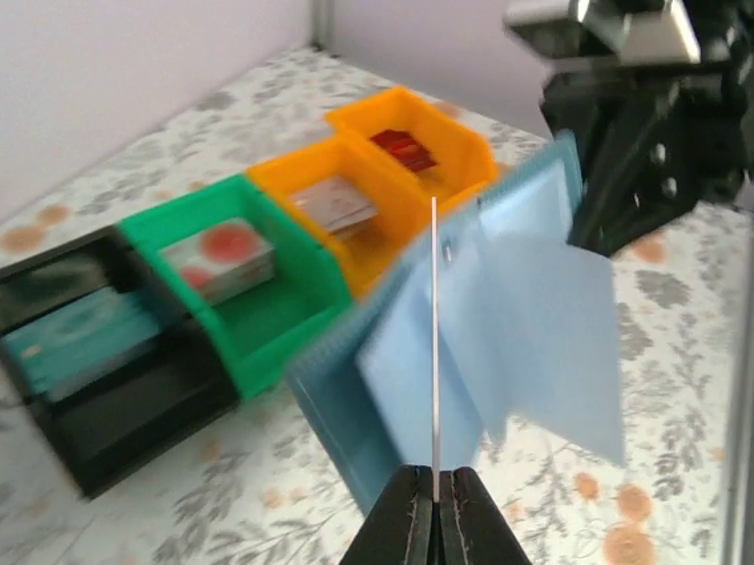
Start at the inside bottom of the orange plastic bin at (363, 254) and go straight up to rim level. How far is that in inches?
3.0 inches
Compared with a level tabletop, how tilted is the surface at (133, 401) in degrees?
0°
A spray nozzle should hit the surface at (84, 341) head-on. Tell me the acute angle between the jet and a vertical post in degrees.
4°
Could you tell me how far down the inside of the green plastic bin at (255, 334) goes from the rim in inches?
3.0 inches
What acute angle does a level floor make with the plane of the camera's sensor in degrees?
42°
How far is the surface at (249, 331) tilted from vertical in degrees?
89°
